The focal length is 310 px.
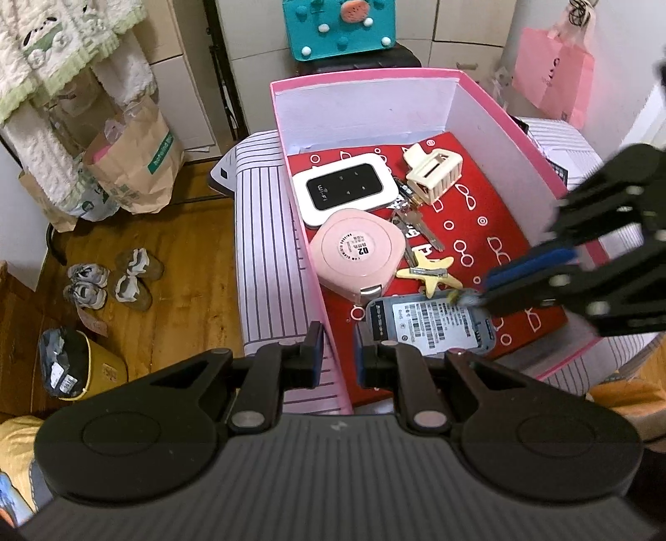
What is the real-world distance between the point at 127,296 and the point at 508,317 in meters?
1.133

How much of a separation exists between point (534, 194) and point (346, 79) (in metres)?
0.206

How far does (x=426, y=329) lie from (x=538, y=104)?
0.997 metres

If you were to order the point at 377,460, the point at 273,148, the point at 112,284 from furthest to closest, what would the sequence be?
the point at 112,284 → the point at 273,148 → the point at 377,460

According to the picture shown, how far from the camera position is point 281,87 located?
0.257 m

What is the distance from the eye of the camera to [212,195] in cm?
113.8

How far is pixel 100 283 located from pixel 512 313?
1.313 meters

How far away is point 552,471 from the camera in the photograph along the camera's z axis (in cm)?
3.5

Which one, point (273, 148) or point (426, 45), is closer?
point (273, 148)

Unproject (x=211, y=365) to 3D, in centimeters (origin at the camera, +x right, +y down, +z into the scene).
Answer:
(-3.5, 3.0, 7.8)

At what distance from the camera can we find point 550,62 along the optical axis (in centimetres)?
66.3

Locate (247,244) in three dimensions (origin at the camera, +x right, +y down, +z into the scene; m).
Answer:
(-0.087, -0.013, 0.294)

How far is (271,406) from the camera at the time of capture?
0.063 metres

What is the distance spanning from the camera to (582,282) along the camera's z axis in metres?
0.110

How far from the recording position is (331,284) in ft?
0.789

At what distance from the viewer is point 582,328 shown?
19.1 centimetres

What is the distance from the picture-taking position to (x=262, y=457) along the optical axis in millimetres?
47

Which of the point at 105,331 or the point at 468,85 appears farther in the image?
the point at 105,331

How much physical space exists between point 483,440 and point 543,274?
0.119m

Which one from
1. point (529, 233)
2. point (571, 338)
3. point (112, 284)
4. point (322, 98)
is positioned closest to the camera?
point (571, 338)

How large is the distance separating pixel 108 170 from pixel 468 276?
0.988 m

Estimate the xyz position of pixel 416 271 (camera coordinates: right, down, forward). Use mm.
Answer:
(65, 11, 249)

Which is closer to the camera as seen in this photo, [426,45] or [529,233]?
[529,233]
